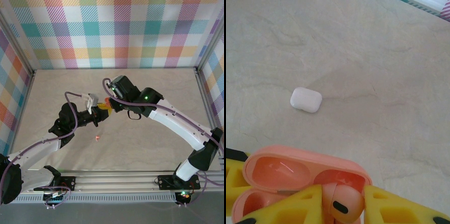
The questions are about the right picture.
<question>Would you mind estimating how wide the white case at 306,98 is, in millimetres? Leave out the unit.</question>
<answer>59</answer>
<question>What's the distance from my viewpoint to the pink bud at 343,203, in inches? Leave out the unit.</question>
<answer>3.3</answer>
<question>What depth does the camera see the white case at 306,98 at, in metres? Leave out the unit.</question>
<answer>0.390</answer>
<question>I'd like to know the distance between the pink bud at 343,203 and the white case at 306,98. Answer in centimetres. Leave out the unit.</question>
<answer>32.4</answer>
